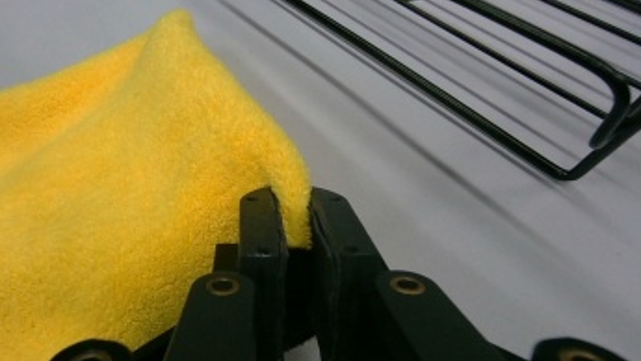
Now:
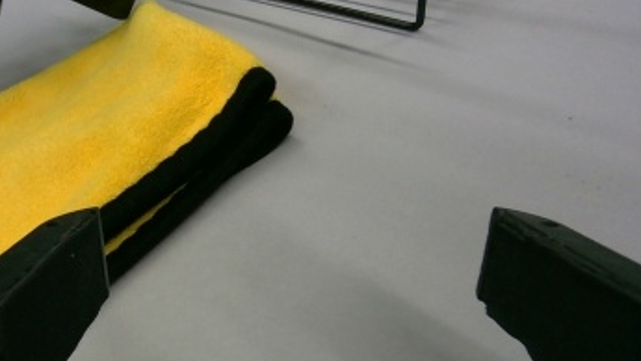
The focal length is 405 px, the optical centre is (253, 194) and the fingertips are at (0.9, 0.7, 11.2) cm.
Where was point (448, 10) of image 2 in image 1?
[623, 160]
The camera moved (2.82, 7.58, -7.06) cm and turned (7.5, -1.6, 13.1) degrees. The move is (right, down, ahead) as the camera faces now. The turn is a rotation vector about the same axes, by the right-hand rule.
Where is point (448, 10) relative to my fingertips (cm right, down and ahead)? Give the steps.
Match in image 1: (623, 160)
Lens distortion: small
Without the rotation = (623, 160) rotated by (-7.5, 1.6, -13.1) degrees = (626, 127)
Shift in x = 626 - 448 = 178 px
Pixels from centre = 626 - 253 = 373 px
Depth = (focal length · move right - pixels from centre · move ahead) / shift = (405 · 2.82 - 373 · (-7.06)) / 178 = (1142.1 - (-2633.38)) / 178 = 3775.48 / 178 = 21.2 cm
Right of the camera = (x - centre x) · depth / focal length = (448 - 253) · 21.2 / 405 = 10.2 cm
Down from the camera = (y - centre y) · depth / focal length = (10 - 194) · 21.2 / 405 = -9.6 cm
From the fingertips = (right, down, depth) - fingertips = (10.2, -9.6, 21.2) - (0.9, 0.7, 11.2) = (9.3, -10.3, 10.0) cm
Is that point where the fingertips would close? no
